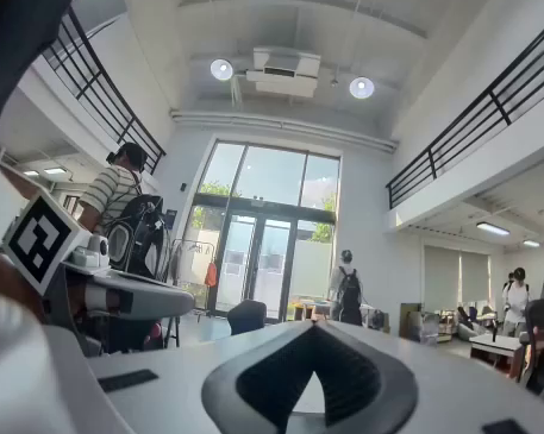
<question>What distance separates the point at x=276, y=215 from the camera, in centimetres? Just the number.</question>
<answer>435.9</answer>
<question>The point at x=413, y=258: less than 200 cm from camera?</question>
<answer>Nope.</answer>
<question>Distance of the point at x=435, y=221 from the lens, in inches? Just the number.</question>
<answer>118.0</answer>
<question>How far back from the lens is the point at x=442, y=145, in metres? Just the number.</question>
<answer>2.171</answer>
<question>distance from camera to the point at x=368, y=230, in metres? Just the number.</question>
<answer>3.796</answer>
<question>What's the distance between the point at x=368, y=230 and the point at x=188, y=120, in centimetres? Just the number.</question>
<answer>571.7</answer>
